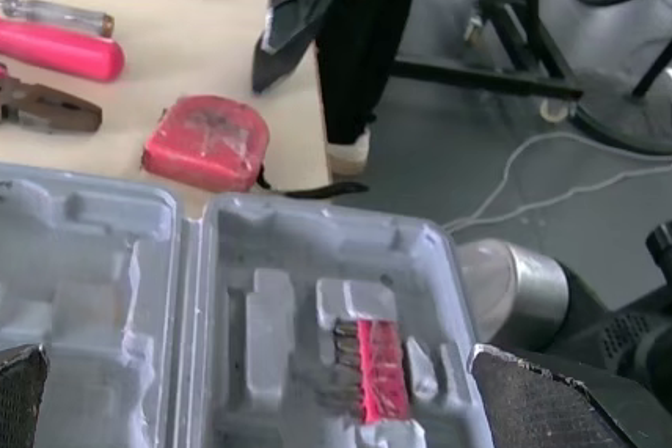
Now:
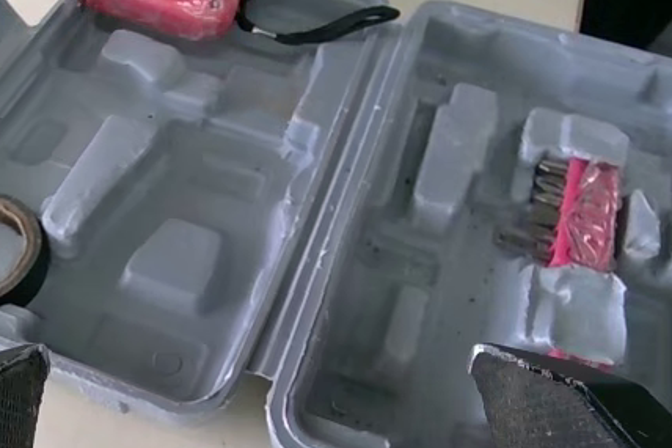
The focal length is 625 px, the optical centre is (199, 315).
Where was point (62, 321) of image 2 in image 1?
out of view
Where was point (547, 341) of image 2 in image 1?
out of view
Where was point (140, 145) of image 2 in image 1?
out of view
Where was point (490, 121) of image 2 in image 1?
[290, 300]
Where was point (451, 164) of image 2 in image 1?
[269, 348]
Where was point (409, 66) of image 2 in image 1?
[214, 264]
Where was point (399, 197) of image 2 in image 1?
[234, 383]
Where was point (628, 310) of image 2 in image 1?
[430, 445]
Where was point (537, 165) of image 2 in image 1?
[334, 330]
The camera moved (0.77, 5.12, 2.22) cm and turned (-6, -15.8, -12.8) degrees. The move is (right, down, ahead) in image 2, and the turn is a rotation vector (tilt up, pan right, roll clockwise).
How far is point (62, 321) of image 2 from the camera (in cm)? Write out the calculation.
Same point in image 1: out of view, so can't triangulate
Depth ≈ 18.4 cm
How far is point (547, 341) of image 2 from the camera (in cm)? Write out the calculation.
Same point in image 1: out of view, so can't triangulate
Depth ≈ 17.4 cm
